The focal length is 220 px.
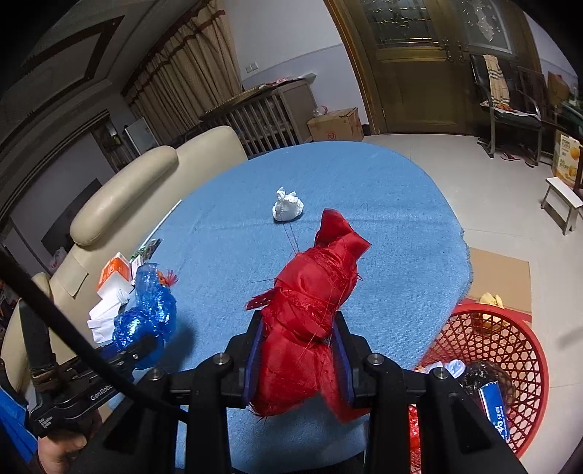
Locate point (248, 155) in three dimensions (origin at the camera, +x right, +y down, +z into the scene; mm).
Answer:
(-528, -1149, 2325)

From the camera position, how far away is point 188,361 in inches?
9.87

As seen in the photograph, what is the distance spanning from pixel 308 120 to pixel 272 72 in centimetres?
86.7

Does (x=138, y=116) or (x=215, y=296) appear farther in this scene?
(x=138, y=116)

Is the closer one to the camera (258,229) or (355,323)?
(355,323)

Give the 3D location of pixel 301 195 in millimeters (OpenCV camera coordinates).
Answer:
(13, -124, 439)

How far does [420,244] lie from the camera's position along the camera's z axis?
0.829ft

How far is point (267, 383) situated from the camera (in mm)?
90

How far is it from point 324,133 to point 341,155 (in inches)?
69.25

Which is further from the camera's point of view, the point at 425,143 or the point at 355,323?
the point at 425,143

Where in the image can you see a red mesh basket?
[503, 350]

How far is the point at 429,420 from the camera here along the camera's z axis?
50 millimetres

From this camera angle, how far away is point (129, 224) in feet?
2.055

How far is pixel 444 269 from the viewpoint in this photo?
21.5 cm

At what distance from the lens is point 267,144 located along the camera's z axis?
2131mm

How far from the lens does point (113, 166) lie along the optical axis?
3.072 meters

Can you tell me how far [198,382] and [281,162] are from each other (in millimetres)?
654

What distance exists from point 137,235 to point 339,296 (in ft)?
2.637
